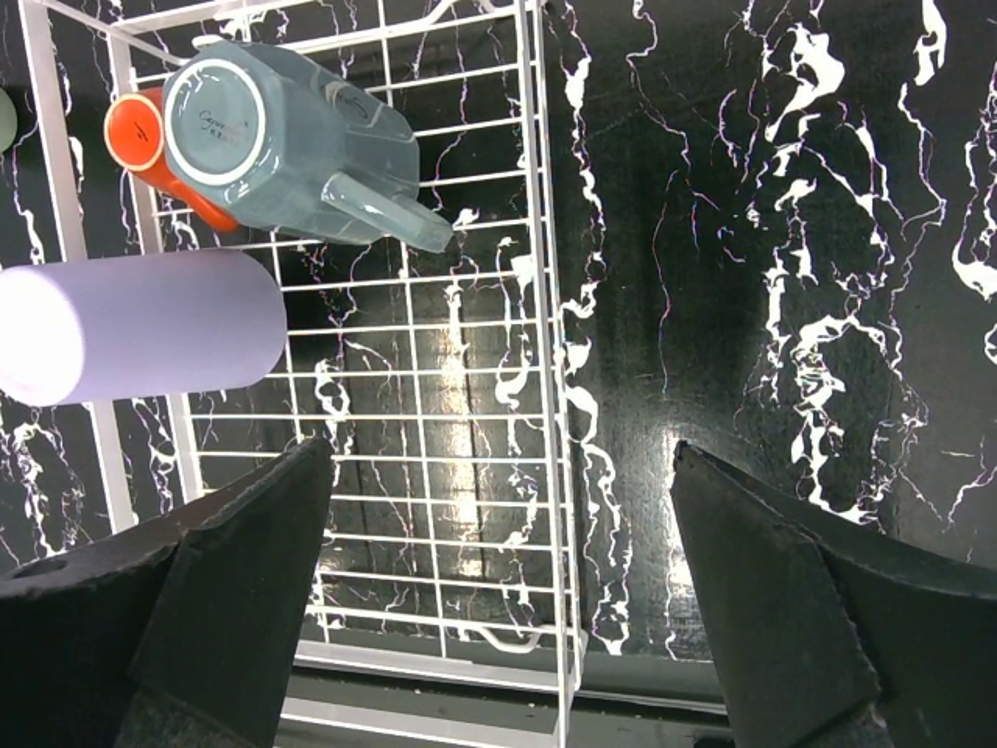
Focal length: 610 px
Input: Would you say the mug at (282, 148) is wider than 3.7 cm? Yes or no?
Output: yes
